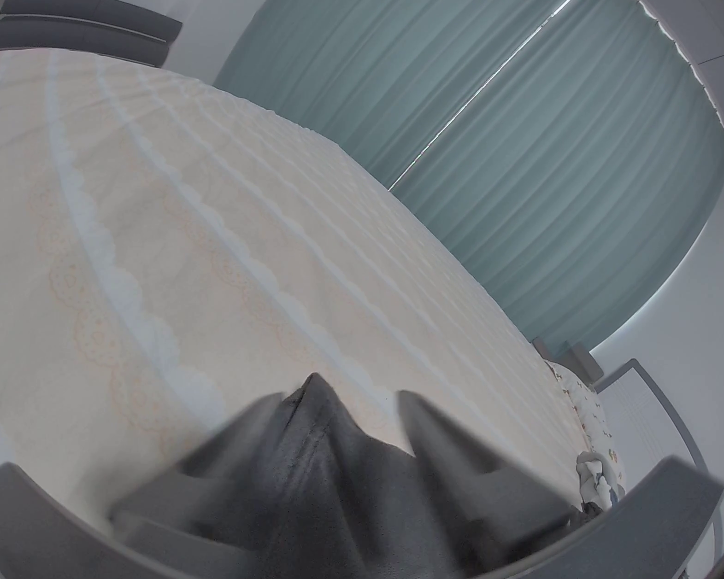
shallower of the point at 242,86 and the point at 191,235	point at 191,235
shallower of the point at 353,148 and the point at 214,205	point at 214,205
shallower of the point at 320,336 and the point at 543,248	point at 320,336
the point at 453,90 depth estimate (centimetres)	98
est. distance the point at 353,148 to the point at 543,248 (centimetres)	122
